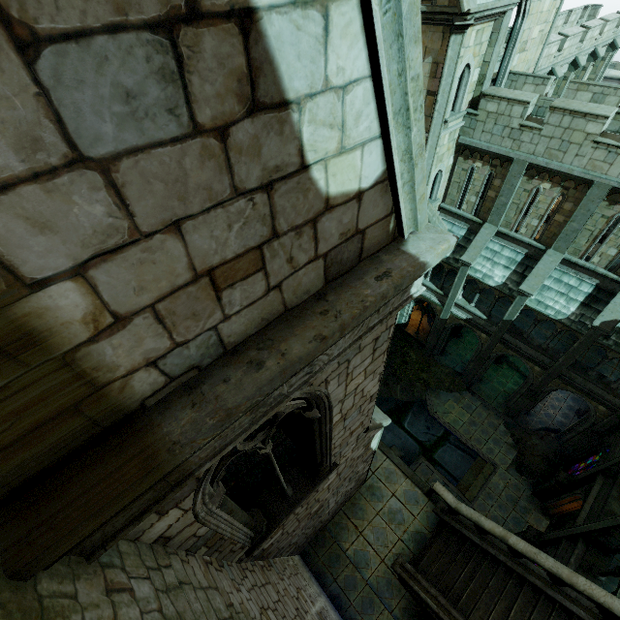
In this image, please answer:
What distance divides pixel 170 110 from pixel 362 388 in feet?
15.4

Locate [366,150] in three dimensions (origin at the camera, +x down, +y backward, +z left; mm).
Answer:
(-1018, -1980, -362)

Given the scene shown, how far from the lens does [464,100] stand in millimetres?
14055

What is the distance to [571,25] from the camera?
958 inches

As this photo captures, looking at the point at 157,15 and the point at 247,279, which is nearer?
the point at 157,15

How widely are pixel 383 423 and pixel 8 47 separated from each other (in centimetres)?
848

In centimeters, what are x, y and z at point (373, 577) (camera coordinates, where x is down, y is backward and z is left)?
(954, -1104, -226)

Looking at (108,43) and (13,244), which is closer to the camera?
(108,43)

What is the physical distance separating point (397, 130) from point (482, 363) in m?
21.3

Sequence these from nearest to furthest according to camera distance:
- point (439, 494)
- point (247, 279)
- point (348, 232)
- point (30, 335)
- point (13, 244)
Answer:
1. point (13, 244)
2. point (30, 335)
3. point (247, 279)
4. point (348, 232)
5. point (439, 494)

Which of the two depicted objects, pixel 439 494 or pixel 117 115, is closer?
pixel 117 115

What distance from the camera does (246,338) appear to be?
2.21m

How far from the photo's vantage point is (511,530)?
54.9 ft

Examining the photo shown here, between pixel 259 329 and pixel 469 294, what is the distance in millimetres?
21705

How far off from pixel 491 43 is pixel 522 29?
2.83 meters

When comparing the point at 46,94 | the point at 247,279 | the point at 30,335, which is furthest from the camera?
the point at 247,279

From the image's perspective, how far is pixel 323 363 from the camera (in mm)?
2836

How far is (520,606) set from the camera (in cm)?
902

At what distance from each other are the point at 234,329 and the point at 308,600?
9.89 metres

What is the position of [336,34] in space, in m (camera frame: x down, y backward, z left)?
(-1.26, -1.42, -0.12)

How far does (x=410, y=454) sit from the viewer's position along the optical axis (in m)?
19.7

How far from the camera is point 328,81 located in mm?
1532

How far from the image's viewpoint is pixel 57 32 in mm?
867
